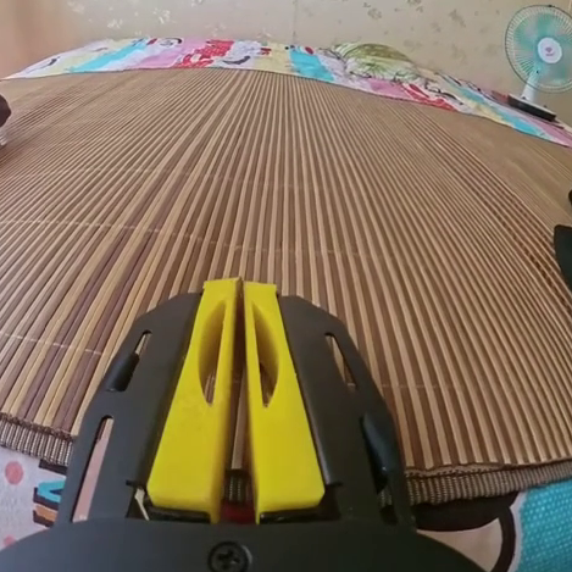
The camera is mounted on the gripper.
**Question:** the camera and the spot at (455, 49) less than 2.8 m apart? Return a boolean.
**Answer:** true

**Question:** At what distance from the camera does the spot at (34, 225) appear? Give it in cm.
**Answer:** Roughly 27.2 cm.

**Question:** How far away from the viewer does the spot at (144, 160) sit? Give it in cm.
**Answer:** 39.4 cm.

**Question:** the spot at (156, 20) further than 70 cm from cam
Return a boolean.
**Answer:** true

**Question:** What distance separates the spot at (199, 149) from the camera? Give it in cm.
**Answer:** Looks like 43.1 cm.

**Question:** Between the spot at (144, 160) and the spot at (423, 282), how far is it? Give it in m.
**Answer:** That's roughly 0.352 m.

